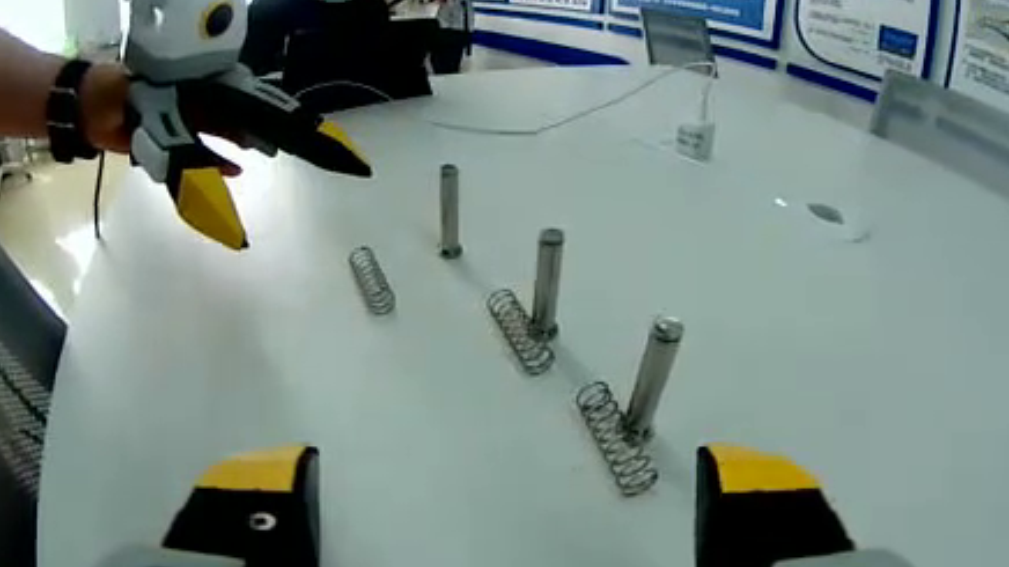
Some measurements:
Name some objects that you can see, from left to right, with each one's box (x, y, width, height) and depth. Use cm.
1. black laptop: [278, 21, 159, 92], 60.8 cm
2. metal spring: [349, 245, 47, 70], 27.1 cm
3. metal pin: [440, 164, 23, 95], 30.7 cm
4. metal spring: [486, 289, 69, 86], 25.2 cm
5. metal pin: [530, 229, 35, 111], 21.8 cm
6. metal spring: [576, 382, 84, 116], 16.3 cm
7. metal pin: [625, 317, 58, 125], 15.9 cm
8. gray mesh chair: [641, 7, 74, 67], 190.3 cm
9. white computer mouse: [773, 199, 97, 44], 38.5 cm

